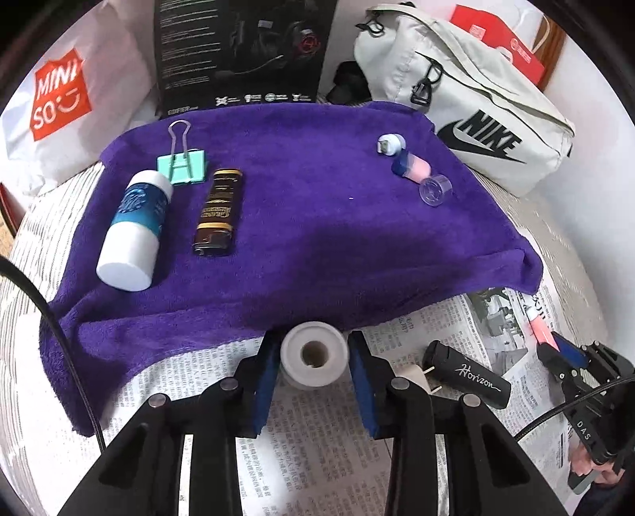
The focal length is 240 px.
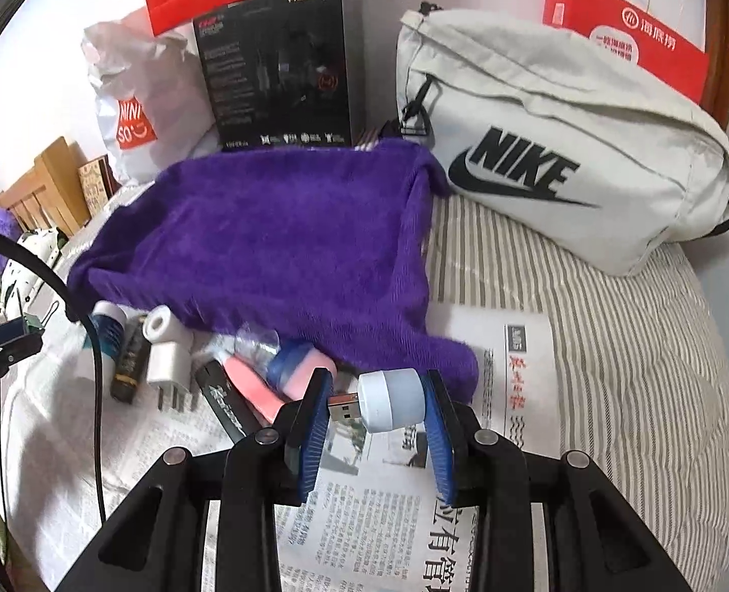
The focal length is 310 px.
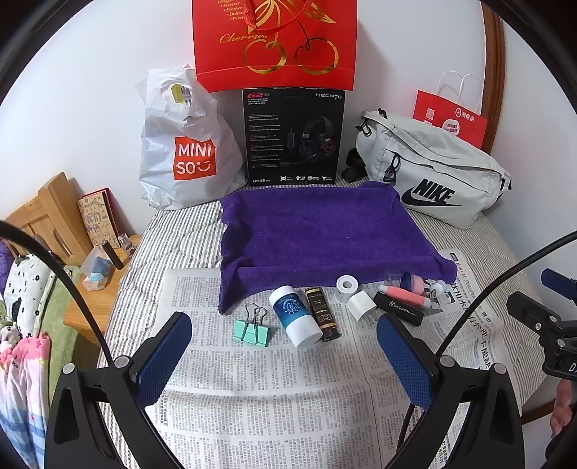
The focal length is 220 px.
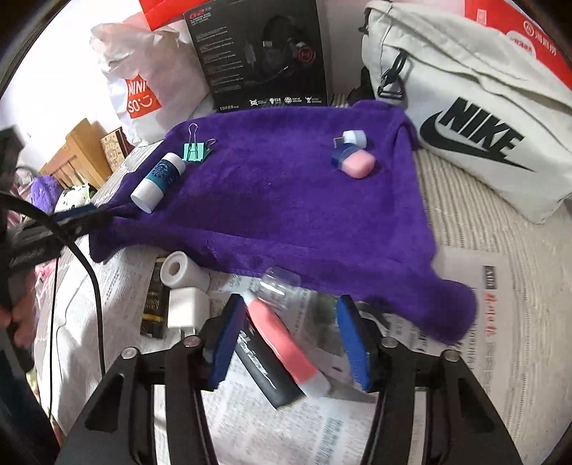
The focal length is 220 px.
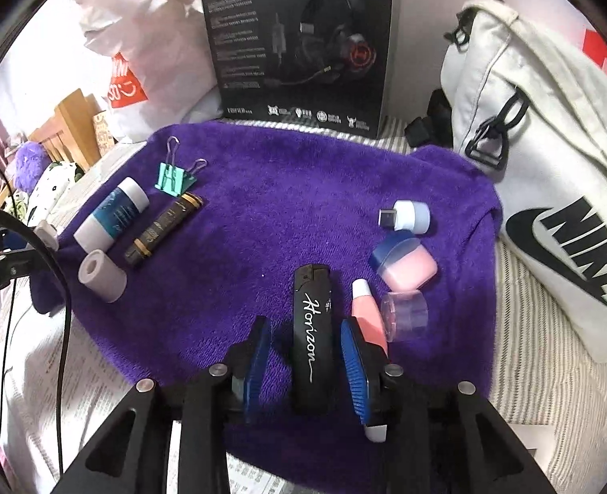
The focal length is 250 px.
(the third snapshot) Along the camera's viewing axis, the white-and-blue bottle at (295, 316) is 24.5 cm out.
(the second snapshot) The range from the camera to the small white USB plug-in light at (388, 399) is 10.2 cm.
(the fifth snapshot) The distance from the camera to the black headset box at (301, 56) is 20.1 cm.
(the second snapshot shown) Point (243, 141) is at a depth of 40.3 cm.
